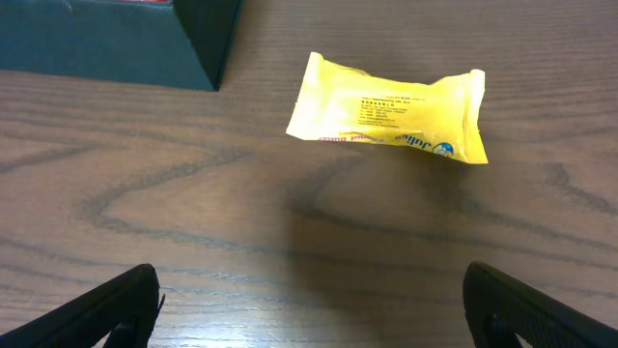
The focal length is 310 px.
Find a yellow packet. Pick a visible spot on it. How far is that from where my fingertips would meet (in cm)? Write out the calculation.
Where the fingertips would meet: pixel (305, 287), depth ≈ 9.5 cm
Yellow packet: pixel (359, 107), depth ≈ 20.4 cm
Forward = object depth - fingertip depth = 20.4 - 9.5 = 10.9 cm
Right of the fingertips ≈ 3.5 cm
Down from the fingertips ≈ -7.7 cm
Distance = √(forward² + right² + down²) = √(10.9² + 3.5² + (-7.7)²) = 13.8 cm
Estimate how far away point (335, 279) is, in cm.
19.0
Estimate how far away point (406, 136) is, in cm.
19.9
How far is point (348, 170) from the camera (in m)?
0.21
